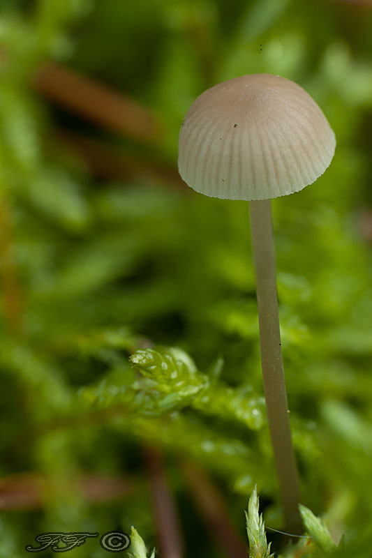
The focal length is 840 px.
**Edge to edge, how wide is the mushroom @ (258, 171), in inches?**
Just about 0.4 inches.

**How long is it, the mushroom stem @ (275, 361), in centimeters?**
Around 3.0 centimeters long.

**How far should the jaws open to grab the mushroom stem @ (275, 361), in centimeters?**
Probably around 0.2 centimeters.

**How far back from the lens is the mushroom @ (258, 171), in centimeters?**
6.8 centimeters.

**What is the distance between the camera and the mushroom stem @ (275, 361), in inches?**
3.0 inches.

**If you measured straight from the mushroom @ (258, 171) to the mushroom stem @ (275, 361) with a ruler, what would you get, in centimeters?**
I get 1.8 centimeters.

